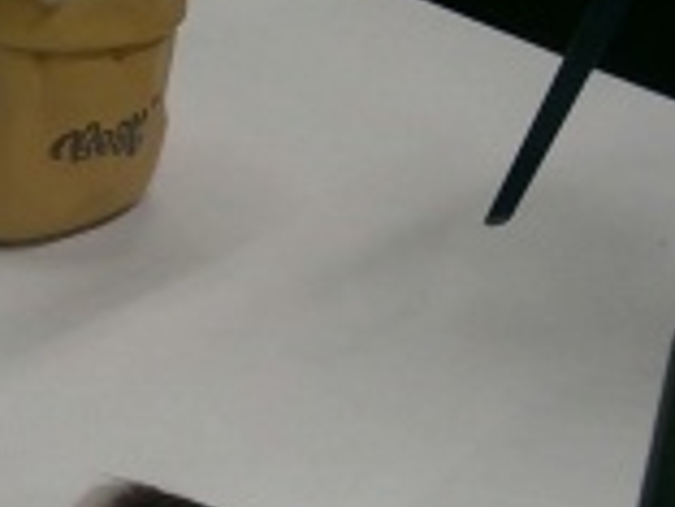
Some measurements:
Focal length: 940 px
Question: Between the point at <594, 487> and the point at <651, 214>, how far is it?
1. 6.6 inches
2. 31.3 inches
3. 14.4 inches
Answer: 1

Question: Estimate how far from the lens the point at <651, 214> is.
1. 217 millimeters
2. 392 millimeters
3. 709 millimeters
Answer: 2

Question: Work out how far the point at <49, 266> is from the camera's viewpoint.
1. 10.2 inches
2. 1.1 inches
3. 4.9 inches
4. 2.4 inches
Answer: 1

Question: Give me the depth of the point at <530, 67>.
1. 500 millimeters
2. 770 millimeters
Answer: 1

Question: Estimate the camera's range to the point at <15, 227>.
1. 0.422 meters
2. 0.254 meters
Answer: 2

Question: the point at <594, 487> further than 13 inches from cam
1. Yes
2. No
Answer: 2

